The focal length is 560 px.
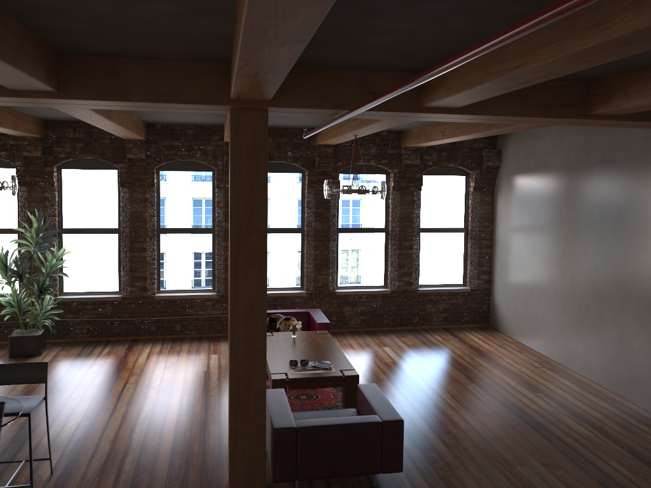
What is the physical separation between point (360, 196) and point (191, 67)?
10.6ft

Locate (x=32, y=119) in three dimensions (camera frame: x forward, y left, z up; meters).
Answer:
(7.87, 4.10, 1.37)

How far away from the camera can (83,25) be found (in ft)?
10.4

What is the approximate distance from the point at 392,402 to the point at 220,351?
2955mm

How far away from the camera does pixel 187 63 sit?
4088mm

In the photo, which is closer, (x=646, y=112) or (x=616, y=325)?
(x=646, y=112)

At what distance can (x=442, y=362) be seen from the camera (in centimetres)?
796

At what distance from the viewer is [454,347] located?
28.6ft

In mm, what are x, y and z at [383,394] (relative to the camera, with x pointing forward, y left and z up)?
(5137, -525, -1615)

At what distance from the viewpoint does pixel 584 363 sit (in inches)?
293

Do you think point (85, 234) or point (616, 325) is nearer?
point (616, 325)

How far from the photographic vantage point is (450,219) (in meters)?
9.99

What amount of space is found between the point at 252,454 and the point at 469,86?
3.24 meters

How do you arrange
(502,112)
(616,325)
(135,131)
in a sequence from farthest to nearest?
(135,131)
(616,325)
(502,112)

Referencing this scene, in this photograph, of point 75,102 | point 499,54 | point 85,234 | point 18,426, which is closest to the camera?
point 499,54

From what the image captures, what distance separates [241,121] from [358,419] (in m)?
2.57

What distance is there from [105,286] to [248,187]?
5600mm

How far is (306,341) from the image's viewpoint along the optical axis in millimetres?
6971

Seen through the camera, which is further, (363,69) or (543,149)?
(543,149)

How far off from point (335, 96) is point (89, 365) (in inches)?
216

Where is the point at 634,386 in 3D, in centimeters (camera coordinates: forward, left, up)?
(655, -360, -196)

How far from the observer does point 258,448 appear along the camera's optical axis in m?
4.50

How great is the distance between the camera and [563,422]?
236 inches
